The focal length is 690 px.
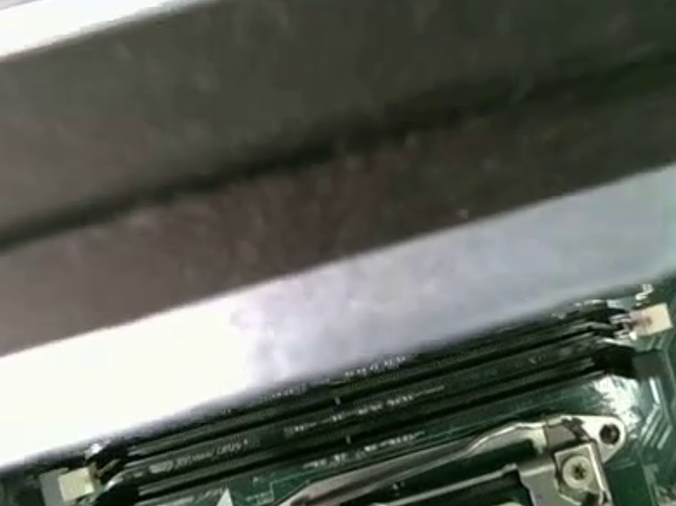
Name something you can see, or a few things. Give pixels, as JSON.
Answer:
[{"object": "thin wire lever", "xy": [411, 470]}]

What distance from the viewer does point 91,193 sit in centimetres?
3.1

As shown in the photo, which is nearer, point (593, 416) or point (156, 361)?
point (156, 361)

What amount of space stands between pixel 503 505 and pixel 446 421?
2.5 cm

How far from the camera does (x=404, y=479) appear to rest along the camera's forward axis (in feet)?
0.580

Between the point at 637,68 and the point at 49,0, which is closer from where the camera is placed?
the point at 637,68

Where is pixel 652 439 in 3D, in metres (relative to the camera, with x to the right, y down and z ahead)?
(0.084, 0.050, 0.179)

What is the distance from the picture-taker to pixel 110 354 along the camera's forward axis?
0.032 metres

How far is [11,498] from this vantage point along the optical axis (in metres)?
0.178

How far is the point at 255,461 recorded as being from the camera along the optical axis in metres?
0.177

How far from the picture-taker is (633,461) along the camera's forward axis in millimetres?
179

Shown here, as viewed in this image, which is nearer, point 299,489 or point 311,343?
point 311,343

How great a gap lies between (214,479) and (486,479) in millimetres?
70

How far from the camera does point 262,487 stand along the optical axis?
0.178 metres

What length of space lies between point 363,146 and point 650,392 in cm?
17.4

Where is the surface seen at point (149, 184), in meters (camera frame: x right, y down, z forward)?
(-0.009, -0.003, 0.032)

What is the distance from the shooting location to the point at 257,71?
0.102ft
